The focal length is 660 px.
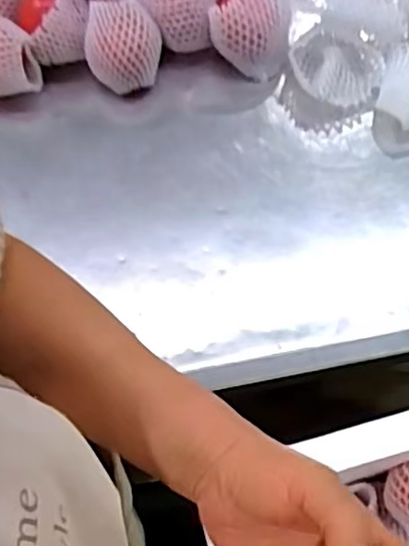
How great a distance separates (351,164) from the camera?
64.2 cm

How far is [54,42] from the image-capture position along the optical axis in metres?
0.662

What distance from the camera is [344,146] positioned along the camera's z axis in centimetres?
65.2

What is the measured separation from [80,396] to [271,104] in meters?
0.396

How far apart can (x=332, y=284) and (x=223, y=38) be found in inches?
10.54

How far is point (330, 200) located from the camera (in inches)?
24.45

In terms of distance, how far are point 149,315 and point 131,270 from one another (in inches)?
1.86

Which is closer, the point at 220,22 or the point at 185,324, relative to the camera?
the point at 185,324

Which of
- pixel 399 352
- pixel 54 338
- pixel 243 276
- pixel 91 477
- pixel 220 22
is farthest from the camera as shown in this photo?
pixel 220 22

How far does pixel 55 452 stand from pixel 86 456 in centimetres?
2.7

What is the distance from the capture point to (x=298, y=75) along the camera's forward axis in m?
0.669

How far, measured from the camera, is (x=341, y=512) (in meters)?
0.302

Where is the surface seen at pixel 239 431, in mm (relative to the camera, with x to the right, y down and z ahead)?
(20, 90, 368)

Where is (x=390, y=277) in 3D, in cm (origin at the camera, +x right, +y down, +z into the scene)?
(16.4, 0.4, 58.0)

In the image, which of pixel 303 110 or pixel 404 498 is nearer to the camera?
pixel 404 498

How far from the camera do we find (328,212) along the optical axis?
61.5 cm

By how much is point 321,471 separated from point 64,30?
0.503m

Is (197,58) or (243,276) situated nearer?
(243,276)

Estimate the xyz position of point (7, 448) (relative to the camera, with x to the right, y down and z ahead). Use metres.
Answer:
(-0.081, 0.072, 0.269)

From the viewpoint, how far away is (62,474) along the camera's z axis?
0.958 ft

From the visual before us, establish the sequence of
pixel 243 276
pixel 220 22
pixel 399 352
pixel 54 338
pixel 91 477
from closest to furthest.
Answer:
pixel 91 477 < pixel 54 338 < pixel 399 352 < pixel 243 276 < pixel 220 22

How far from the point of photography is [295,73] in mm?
671

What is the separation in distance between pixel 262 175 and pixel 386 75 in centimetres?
15.9
